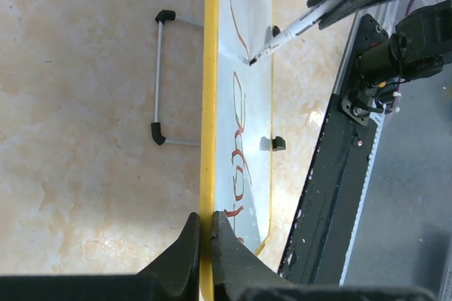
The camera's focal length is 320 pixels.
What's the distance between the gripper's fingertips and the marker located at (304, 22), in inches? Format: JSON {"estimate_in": 6.4}
